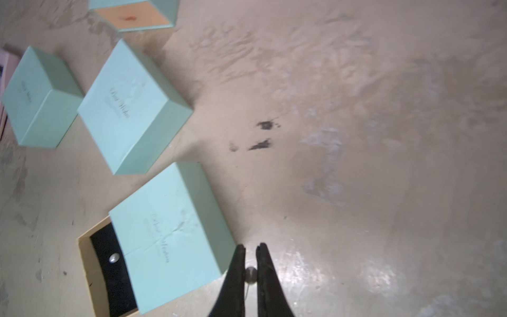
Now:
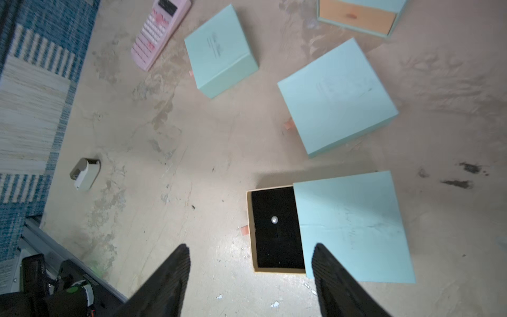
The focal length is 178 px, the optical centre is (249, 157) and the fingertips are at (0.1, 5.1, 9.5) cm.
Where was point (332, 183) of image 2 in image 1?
[137, 197]
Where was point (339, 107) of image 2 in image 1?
[125, 112]
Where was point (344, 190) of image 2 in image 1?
[148, 199]
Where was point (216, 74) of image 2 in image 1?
[32, 122]
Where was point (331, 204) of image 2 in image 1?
[141, 220]
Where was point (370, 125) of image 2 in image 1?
[152, 120]
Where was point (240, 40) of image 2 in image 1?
[43, 79]
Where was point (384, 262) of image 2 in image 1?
[194, 264]
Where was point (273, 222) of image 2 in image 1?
[111, 261]
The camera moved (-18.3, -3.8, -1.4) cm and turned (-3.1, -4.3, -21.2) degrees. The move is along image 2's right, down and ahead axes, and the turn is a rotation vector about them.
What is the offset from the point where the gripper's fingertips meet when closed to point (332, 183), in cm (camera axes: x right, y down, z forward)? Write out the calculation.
Same point in image 1: (137, 197)
Lens distortion: small
With the camera's turn undone = (137, 197) rotated by (3.1, 4.3, 21.2) degrees = (150, 147)
Parallax in x = 150 - 332 = -182 px
Pixels from centre = 150 - 249 = -99 px
Depth = (focal length · move right - pixels from centre · move ahead) / parallax = (178 · (-18.3) - (-99) · (-1.4)) / (-182) = (-3257.4 - 138.6) / (-182) = -3396 / (-182) = 18.7 cm
Right of the camera = (x - centre x) · depth / focal length = (332 - 249) · 18.7 / 178 = 8.7 cm
Down from the camera = (y - centre y) · depth / focal length = (183 - 157) · 18.7 / 178 = 2.7 cm
Offset = (right, down, depth) - fingertips = (8.7, 2.7, 18.7) - (0.1, 5.1, 9.5) = (8.6, -2.4, 9.2) cm
Between the fingers? no
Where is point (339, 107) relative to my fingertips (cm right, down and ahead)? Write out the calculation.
Same point in image 1: (125, 112)
Lens distortion: small
With the camera's turn undone = (125, 112) rotated by (3.1, 4.3, 21.2) degrees = (167, 65)
Parallax in x = 167 - 339 = -172 px
Pixels from centre = 167 - 249 = -82 px
Depth = (focal length · move right - pixels from centre · move ahead) / parallax = (178 · (-18.3) - (-82) · (-1.4)) / (-172) = (-3257.4 - 114.8) / (-172) = -3372.2 / (-172) = 19.6 cm
Right of the camera ≈ 9.8 cm
Down from the camera ≈ -5.2 cm
Offset = (right, down, depth) - fingertips = (9.8, -5.2, 19.6) - (0.1, 5.1, 9.5) = (9.7, -10.3, 10.1) cm
Between the fingers? no
